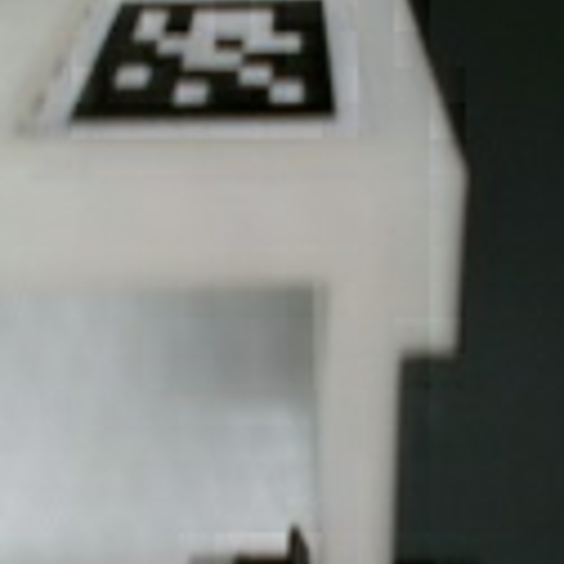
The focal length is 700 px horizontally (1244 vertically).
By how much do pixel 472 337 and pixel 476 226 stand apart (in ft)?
0.05

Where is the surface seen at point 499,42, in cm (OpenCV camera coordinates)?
(4.0, -2.5, 13.0)

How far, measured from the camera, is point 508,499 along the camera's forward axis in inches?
6.17

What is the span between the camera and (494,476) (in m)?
0.15

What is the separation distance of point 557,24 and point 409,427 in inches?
2.16

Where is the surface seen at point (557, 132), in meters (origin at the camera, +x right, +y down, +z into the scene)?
(0.053, -0.016, 0.135)

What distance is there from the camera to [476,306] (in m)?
0.14

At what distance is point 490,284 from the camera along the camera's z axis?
0.14m

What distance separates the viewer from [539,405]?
150 millimetres

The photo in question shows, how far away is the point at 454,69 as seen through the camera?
13.1 cm

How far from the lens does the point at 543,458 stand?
154 millimetres

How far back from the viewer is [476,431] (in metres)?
0.15

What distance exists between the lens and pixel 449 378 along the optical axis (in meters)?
0.15

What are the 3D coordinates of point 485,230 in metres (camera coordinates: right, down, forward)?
(0.041, -0.006, 0.140)
